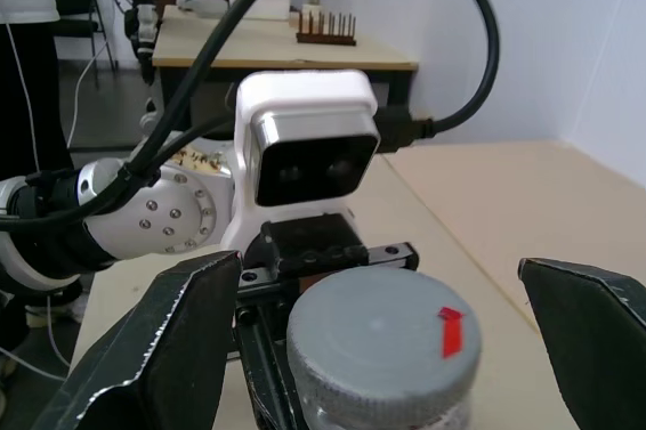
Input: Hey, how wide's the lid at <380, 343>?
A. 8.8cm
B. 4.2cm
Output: B
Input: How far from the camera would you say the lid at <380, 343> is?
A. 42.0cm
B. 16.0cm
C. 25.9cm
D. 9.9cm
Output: D
